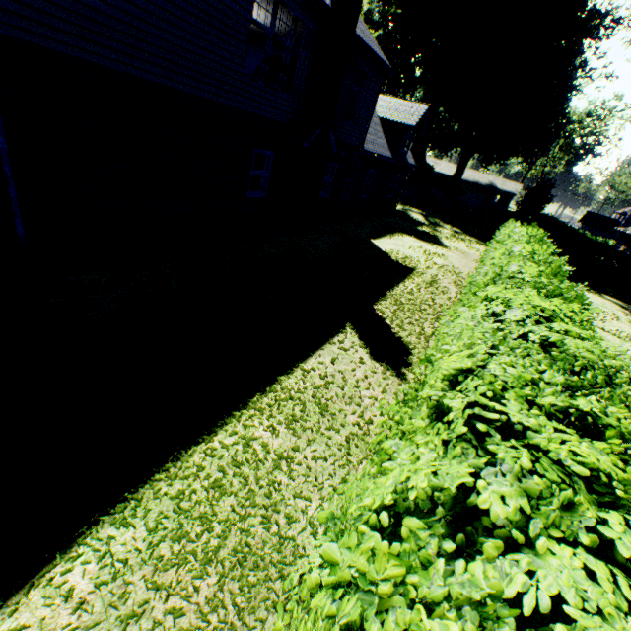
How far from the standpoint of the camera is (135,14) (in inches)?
247

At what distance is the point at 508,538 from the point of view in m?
1.82

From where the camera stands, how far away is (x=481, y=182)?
212 feet

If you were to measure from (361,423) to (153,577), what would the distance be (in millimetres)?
3209

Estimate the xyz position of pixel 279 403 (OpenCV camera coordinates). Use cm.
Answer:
(-57, 139, 496)

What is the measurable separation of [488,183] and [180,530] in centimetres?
7716

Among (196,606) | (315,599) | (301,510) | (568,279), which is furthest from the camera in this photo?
(568,279)

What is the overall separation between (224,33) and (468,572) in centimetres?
1085

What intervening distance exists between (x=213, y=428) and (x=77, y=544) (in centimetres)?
168

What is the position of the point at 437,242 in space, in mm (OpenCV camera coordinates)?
(7502, -4525, 19438)

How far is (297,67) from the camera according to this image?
746 inches

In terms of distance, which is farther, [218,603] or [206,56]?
[206,56]

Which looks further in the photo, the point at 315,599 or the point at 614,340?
the point at 614,340

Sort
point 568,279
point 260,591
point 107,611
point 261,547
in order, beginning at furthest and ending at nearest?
1. point 568,279
2. point 261,547
3. point 260,591
4. point 107,611

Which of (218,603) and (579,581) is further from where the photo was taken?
(218,603)

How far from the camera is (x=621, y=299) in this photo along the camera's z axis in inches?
768

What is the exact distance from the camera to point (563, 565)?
167cm

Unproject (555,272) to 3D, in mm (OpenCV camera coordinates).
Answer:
(5992, -1071, 7875)

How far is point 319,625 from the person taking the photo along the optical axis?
6.26 feet

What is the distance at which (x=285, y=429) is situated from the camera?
464 centimetres

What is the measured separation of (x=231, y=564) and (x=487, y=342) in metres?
3.50

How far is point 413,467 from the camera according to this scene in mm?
2072

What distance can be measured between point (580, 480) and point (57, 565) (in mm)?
4345
